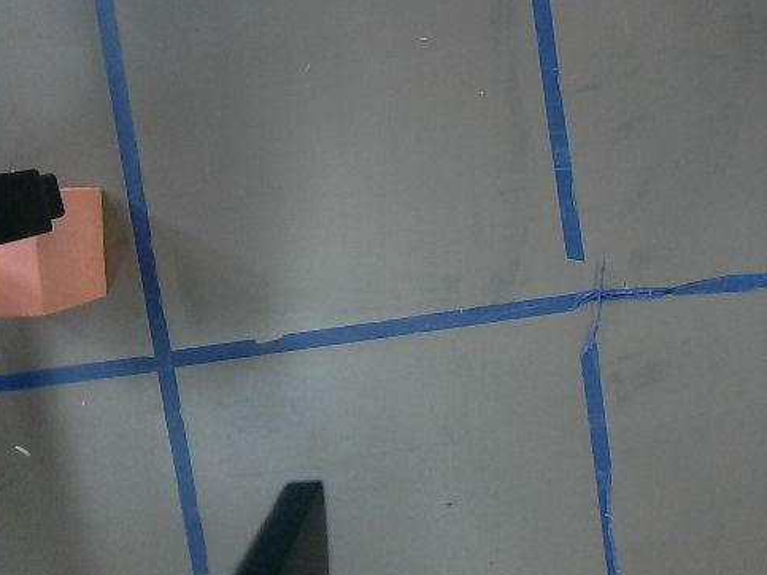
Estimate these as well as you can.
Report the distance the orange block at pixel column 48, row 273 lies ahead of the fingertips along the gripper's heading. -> 21.0 cm
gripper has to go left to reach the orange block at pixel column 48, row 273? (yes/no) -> yes
